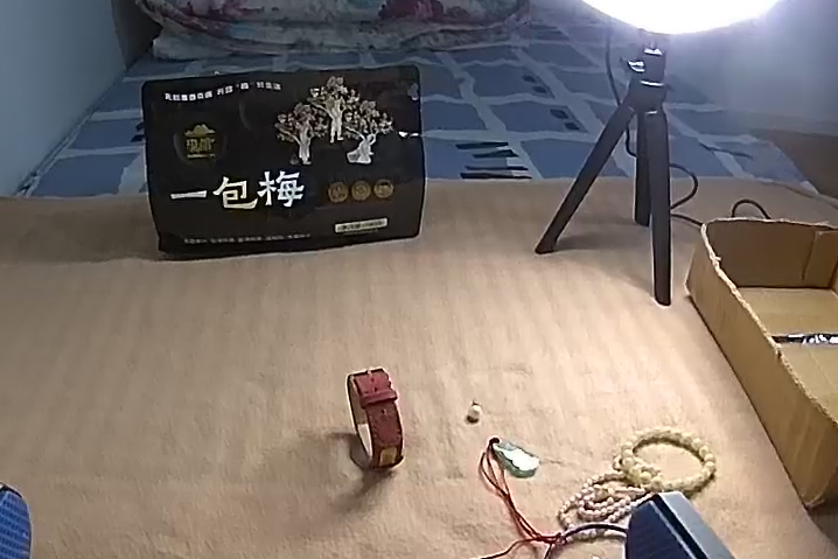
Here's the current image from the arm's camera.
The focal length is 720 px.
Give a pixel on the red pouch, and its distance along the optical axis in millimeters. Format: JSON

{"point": null, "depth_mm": null}

Do you see a red watch anywhere? Format: JSON

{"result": true}

